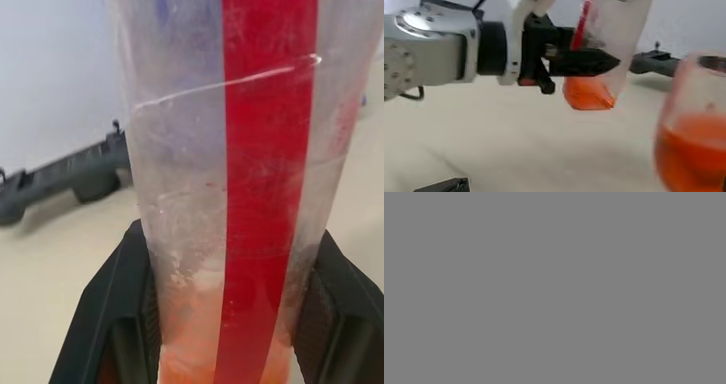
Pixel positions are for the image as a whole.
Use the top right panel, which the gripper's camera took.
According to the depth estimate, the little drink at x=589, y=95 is 16.6 inches from the camera.
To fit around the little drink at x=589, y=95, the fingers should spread 2.1 inches.
